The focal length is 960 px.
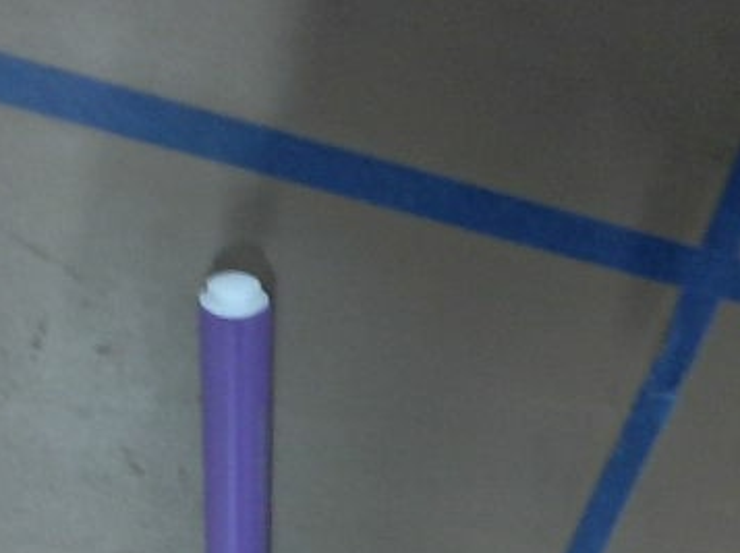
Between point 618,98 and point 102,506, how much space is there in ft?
0.502

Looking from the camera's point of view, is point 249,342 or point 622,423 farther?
point 622,423

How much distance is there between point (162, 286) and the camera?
21.4cm

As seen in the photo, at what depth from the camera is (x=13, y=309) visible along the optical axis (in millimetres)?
212

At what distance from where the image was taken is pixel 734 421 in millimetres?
243

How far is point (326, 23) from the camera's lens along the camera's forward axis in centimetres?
20.0

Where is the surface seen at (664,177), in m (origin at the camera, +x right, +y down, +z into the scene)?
(0.065, -0.022, 0.219)

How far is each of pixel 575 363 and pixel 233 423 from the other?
0.272ft

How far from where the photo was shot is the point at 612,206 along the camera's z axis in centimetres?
22.0

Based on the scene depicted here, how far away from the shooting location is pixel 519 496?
0.800 feet

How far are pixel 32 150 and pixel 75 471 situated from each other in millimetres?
78

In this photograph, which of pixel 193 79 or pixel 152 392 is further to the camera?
pixel 152 392

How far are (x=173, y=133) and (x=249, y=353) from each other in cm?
5.0

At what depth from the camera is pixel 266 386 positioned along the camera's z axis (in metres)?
0.219

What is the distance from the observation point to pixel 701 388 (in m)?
0.239

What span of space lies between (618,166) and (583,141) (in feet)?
0.033

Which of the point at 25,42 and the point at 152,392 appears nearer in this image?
the point at 25,42

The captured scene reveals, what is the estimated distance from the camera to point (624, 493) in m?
0.247

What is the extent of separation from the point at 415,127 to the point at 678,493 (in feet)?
0.391

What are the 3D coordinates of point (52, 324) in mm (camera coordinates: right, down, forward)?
(-72, 11, 214)

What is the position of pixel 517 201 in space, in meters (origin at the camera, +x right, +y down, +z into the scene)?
(0.032, -0.016, 0.217)
